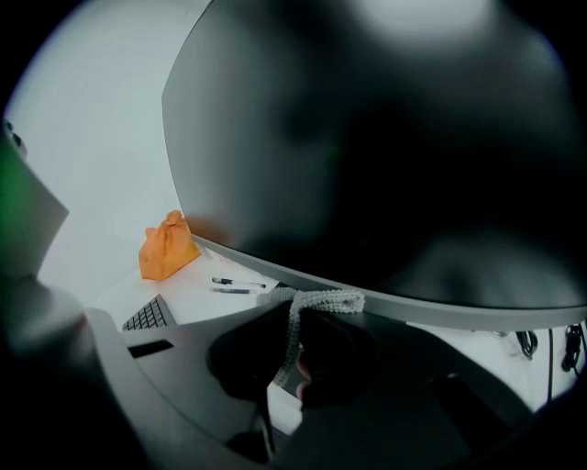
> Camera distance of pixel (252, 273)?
29.6 cm.
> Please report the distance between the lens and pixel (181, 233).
38.4 cm.
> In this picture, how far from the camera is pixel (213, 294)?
26.5 cm.
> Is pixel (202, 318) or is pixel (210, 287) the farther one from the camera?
Pixel (210, 287).
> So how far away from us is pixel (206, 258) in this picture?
41.0 cm.
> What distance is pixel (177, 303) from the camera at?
24.0 cm.
